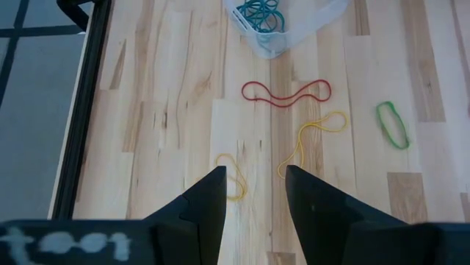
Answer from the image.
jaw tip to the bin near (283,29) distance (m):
0.37
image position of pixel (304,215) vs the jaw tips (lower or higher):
lower
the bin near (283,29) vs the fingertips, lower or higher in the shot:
higher
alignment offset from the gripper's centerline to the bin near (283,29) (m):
right by 0.07 and up by 0.09
